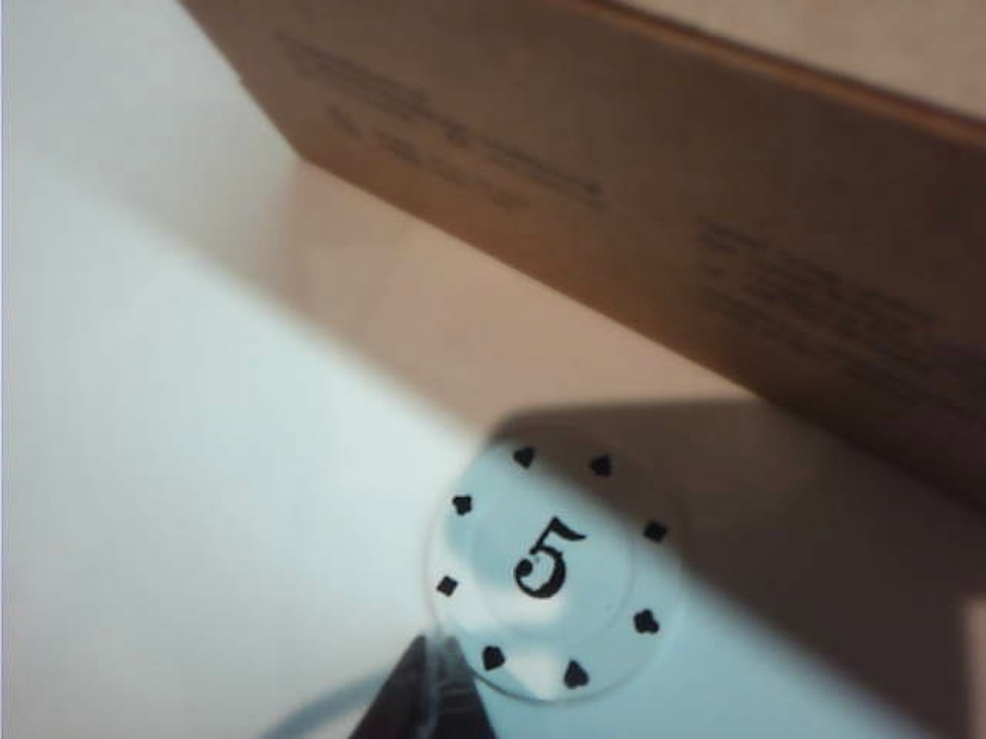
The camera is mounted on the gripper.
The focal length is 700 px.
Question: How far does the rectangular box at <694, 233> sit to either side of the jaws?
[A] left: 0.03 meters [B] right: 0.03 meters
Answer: B

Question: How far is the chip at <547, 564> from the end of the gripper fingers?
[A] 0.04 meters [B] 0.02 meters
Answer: B

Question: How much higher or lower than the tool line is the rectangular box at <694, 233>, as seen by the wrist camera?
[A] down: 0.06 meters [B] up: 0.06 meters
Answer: B

